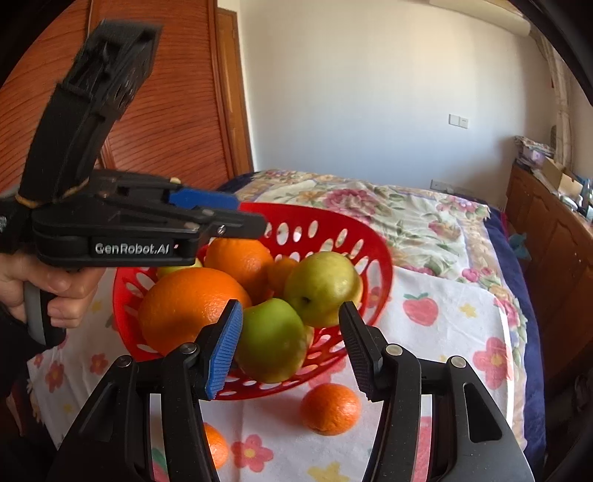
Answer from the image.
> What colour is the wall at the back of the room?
The wall at the back is white.
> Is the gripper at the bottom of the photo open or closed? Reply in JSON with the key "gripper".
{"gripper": "open"}
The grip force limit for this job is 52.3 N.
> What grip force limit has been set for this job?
The grip force limit is 52.3 N.
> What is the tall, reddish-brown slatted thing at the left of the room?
It looks like a wooden wardrobe or cabinet door with slatted panels.
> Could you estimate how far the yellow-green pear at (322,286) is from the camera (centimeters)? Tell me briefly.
Estimated at 14.8cm.
